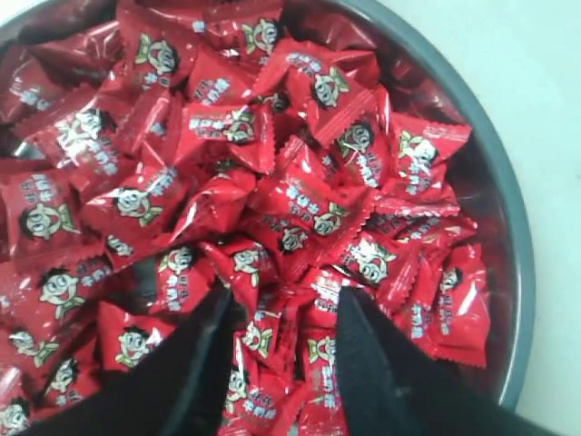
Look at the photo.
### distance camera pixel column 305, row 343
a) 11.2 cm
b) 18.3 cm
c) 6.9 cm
b)

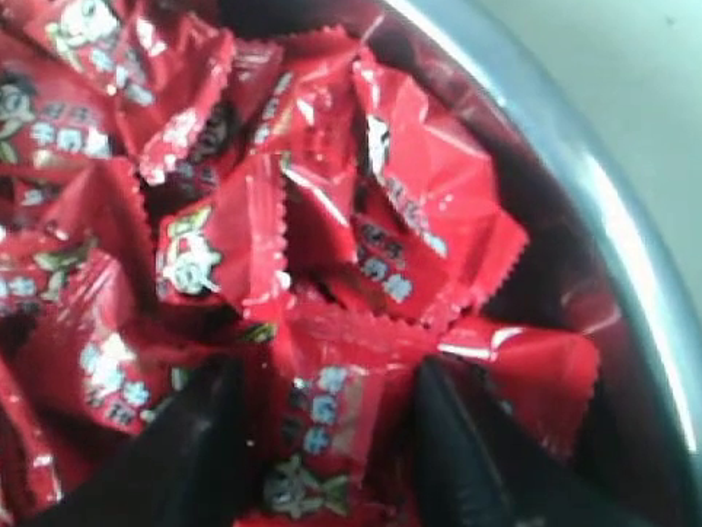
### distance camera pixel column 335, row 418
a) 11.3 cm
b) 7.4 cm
a)

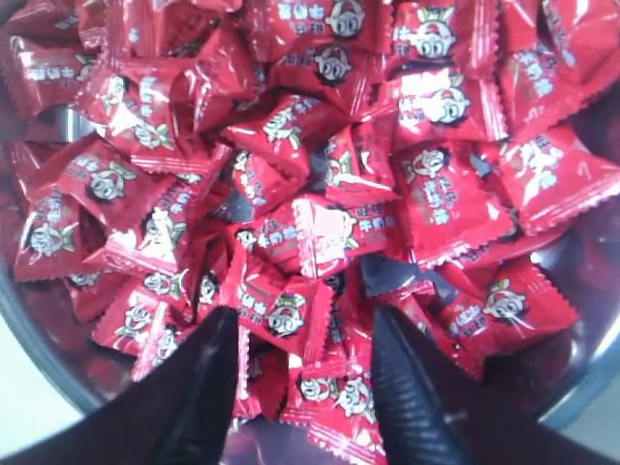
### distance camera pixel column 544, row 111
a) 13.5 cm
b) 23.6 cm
a)

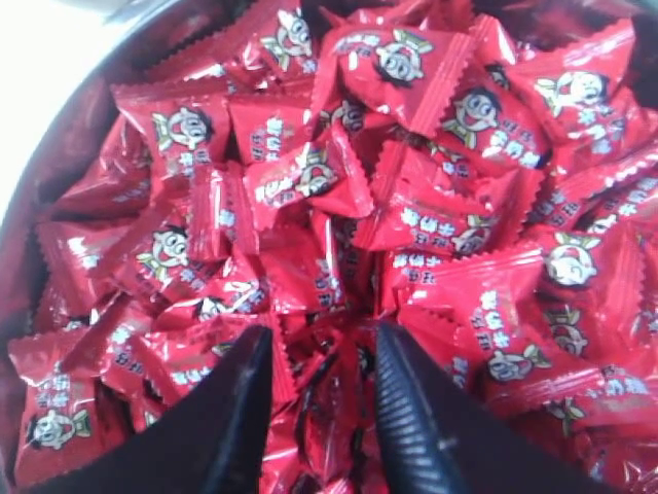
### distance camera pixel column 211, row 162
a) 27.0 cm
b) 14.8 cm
b)

